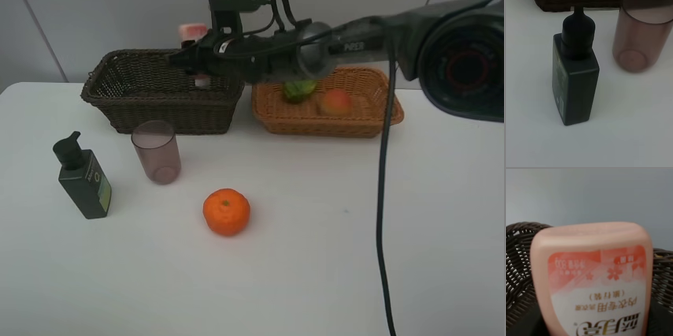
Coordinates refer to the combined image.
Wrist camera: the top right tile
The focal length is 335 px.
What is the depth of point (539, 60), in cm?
47.2
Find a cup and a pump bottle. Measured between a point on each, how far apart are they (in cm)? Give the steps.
Cup: pixel (643, 29), depth ~ 39.0 cm
Pump bottle: pixel (576, 76), depth ~ 33.5 cm
Difference in the image plane ~ 9.7 cm
Depth difference = 39.0 - 33.5 = 5.5 cm
Total distance = sqrt(difference in the image plane**2 + depth difference**2) = sqrt(9.7**2 + 5.5**2) = 11.2 cm
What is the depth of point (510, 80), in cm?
44.9
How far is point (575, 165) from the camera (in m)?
0.382
